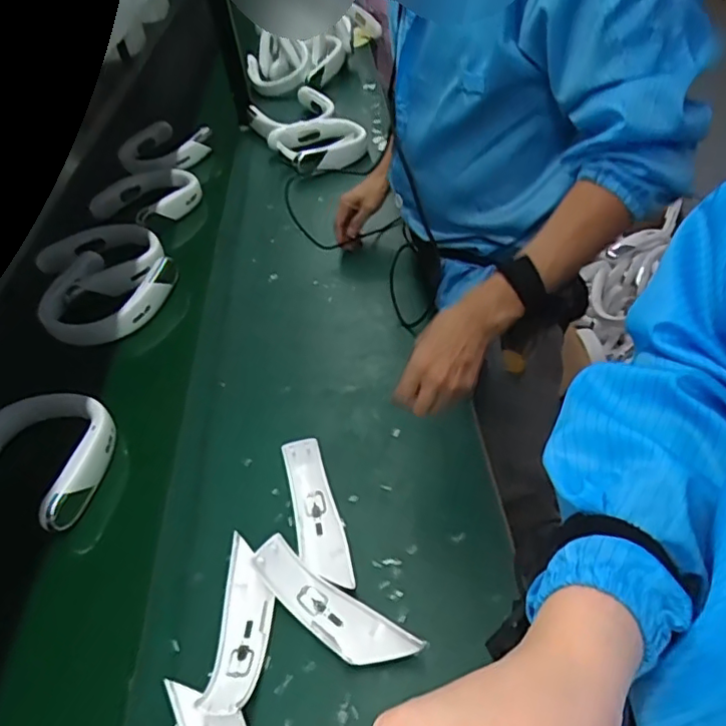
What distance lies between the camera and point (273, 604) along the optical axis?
0.589 m

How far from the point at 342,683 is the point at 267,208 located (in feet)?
3.095

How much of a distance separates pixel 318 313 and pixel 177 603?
0.492 meters

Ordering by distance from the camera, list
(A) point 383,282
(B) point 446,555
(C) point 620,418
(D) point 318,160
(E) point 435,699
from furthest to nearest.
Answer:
(D) point 318,160 > (A) point 383,282 > (B) point 446,555 > (C) point 620,418 > (E) point 435,699

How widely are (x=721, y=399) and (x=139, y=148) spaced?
1.493 metres

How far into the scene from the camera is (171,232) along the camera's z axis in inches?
48.06

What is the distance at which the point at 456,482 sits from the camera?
68.9cm

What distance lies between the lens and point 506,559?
0.611m

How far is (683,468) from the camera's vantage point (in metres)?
0.261

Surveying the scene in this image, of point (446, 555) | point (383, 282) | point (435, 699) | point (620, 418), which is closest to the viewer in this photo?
point (435, 699)

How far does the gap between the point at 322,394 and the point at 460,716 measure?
634 mm

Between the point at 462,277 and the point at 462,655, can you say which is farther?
the point at 462,277

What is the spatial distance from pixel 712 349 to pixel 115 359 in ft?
3.064

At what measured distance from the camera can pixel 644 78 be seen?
51.7 centimetres

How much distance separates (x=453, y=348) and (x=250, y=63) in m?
1.524

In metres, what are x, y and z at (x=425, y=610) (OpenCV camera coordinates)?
(0.063, 0.248, 0.588)

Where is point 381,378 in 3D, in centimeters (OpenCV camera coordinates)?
(2.6, 2.2, 83.5)

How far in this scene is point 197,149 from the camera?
1428 mm

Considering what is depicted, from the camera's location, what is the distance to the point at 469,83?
0.626 meters

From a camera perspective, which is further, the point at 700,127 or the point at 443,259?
the point at 443,259

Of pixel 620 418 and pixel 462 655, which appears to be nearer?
pixel 620 418

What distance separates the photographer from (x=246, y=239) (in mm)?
1165

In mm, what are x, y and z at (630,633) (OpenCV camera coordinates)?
(103, 104, 226)
